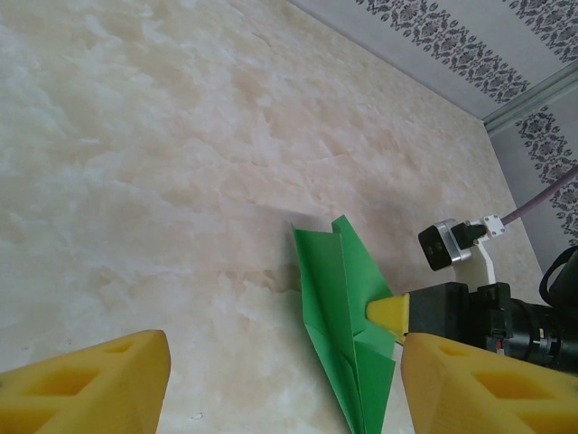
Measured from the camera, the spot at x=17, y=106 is 0.247 m away.
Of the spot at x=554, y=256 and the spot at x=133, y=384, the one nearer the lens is the spot at x=133, y=384.
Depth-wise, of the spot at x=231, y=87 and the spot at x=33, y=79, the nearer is the spot at x=33, y=79.
